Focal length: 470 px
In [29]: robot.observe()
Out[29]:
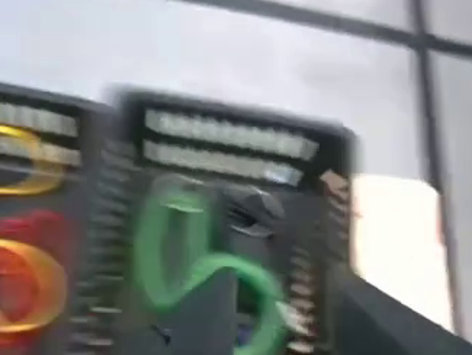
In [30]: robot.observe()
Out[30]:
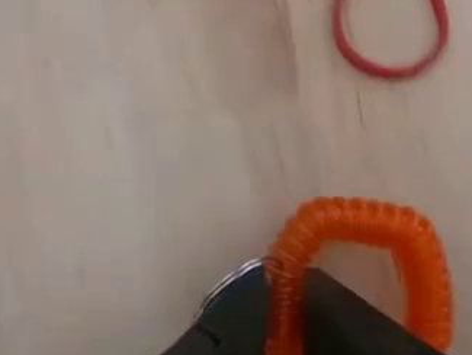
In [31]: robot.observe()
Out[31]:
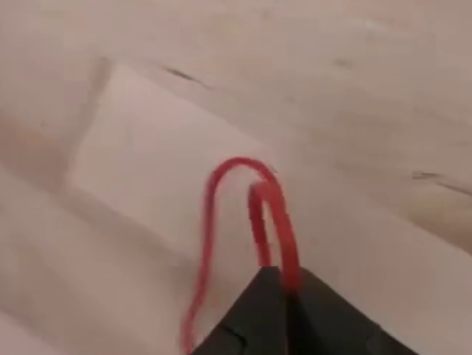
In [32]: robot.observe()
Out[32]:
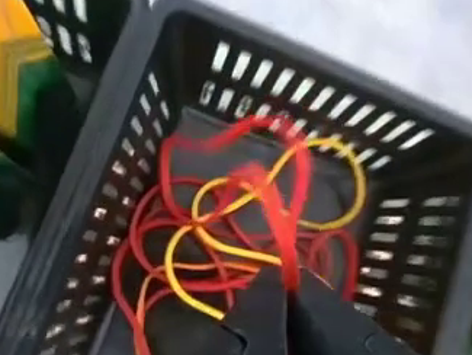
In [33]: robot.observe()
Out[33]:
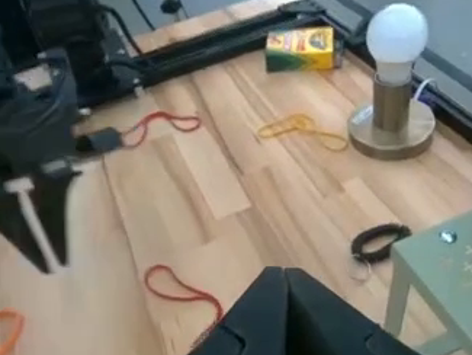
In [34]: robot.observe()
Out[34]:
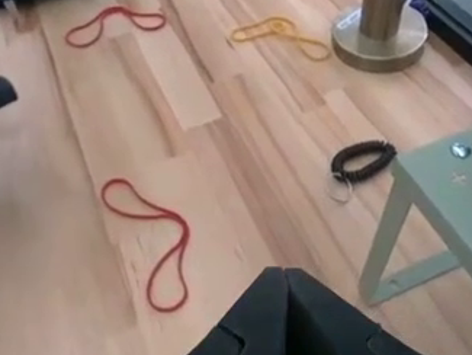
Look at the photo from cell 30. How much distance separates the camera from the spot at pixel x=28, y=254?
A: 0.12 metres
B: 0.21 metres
A
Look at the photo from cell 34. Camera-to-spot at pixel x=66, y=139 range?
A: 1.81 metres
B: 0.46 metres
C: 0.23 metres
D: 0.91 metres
B
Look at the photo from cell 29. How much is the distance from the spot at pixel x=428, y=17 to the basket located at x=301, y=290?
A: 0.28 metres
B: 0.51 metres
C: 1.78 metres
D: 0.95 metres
C
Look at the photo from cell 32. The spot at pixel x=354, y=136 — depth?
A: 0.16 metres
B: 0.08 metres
A
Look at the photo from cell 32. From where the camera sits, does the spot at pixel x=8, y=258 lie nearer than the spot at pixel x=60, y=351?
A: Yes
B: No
B
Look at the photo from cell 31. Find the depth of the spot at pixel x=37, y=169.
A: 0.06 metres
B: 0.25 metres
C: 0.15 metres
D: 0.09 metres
C
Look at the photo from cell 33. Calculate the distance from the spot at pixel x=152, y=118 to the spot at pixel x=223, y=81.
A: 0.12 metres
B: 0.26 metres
A
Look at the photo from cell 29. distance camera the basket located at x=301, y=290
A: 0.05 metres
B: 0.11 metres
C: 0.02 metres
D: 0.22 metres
D
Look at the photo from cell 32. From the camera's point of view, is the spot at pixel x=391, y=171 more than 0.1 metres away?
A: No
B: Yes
B
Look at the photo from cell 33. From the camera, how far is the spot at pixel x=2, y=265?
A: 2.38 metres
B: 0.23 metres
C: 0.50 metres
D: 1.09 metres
C
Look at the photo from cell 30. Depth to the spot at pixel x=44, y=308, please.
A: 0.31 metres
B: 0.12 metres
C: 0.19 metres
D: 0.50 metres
B
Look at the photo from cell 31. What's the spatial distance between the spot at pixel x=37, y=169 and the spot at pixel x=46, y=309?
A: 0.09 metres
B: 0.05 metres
B
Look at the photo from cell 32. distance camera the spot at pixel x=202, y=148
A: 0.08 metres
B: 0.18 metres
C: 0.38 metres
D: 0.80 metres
B
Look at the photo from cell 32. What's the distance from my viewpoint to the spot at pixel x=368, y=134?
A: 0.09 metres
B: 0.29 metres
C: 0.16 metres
C
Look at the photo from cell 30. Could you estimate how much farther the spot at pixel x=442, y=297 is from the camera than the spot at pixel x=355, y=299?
0.02 metres
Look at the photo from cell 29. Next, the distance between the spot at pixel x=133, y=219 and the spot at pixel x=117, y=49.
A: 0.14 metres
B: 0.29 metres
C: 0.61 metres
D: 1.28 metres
D
